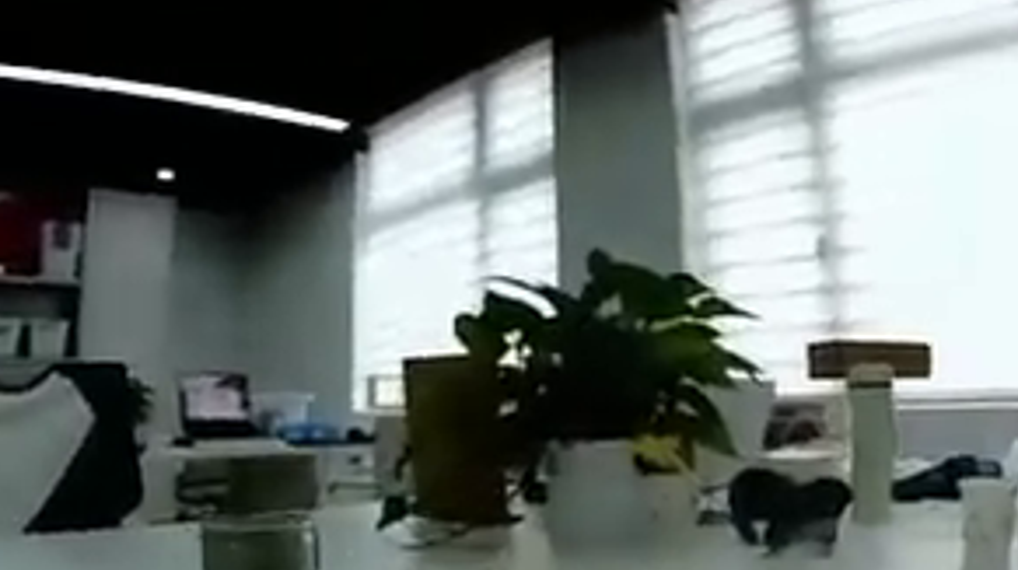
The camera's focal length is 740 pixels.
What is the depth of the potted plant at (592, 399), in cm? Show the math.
True span ≈ 29.0 cm
Opposite edges: (505, 433), (724, 349)
Span in the image = sqrt((724 - 505)^2 + (433 - 349)^2) = 235 px
Distance from the camera = focal length * true span / span in the image = 740 * 29.0 / 235 = 91.3 cm
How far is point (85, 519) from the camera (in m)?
0.956
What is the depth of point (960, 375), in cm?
194.4
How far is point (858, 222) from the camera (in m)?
2.180
